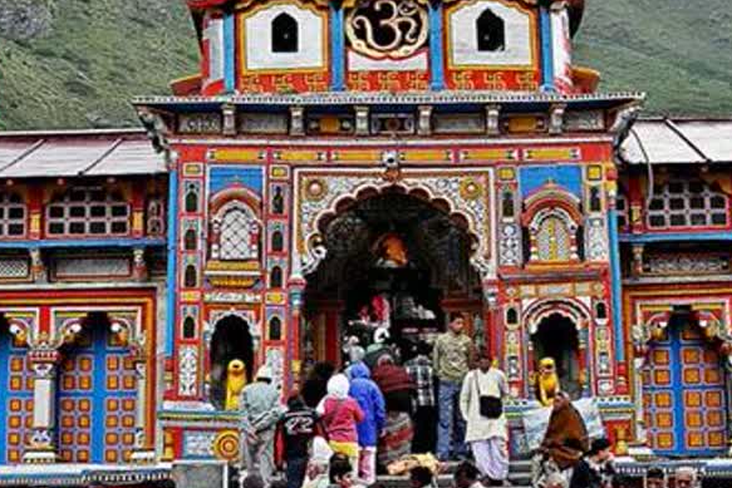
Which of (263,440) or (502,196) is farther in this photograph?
(502,196)

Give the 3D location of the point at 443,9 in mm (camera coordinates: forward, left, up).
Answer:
(23993, -1281, 3865)

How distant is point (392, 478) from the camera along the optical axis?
1995cm

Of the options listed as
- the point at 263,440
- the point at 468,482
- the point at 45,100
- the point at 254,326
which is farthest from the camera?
the point at 45,100

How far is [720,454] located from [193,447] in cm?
896

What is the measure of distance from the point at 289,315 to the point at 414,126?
3.66 meters

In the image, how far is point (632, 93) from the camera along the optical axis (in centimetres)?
2310

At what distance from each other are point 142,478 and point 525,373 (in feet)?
20.5

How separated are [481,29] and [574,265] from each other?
427cm

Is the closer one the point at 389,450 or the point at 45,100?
the point at 389,450

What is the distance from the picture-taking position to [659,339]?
25041mm

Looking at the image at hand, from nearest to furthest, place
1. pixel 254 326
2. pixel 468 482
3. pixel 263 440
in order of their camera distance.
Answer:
pixel 468 482
pixel 263 440
pixel 254 326

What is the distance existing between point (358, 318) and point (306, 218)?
12.3 ft

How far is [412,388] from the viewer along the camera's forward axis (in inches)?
804

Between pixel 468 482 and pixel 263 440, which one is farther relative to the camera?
pixel 263 440

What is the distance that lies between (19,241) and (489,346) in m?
8.12

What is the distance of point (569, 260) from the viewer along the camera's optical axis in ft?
76.0

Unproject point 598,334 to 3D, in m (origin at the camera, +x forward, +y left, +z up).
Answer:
(22.86, -3.65, -1.42)

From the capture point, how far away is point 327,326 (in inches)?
1013

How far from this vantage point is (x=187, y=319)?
74.9 ft

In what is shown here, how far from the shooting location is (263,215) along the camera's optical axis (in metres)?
23.2

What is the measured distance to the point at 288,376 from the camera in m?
22.7

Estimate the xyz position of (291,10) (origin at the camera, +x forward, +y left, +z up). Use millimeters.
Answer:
(24018, 1216, 3837)
